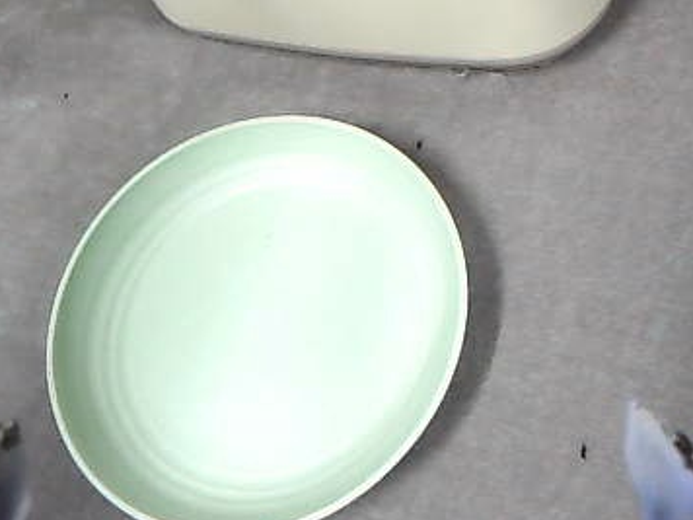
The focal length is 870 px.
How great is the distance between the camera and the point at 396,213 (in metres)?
0.412

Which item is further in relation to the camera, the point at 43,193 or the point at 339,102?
the point at 43,193

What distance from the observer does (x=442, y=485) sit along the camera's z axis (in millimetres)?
362

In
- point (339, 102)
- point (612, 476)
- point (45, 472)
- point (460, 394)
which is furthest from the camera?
point (339, 102)

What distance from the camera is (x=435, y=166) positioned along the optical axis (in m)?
0.422

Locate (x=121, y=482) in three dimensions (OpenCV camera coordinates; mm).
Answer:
(-98, 97, 382)

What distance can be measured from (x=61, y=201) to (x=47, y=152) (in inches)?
1.40

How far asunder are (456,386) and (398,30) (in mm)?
165

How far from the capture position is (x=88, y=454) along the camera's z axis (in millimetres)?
385

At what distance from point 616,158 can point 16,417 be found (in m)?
0.310

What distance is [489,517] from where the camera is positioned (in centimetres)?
35.2

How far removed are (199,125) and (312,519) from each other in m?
0.225

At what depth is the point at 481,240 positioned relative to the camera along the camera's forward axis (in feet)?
1.314

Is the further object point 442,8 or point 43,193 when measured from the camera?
point 43,193

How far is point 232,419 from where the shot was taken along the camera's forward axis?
1.297ft

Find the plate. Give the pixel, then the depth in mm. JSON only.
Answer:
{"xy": [257, 328], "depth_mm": 409}

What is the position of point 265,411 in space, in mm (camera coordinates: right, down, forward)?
(-36, 68, 393)

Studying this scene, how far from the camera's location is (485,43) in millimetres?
400
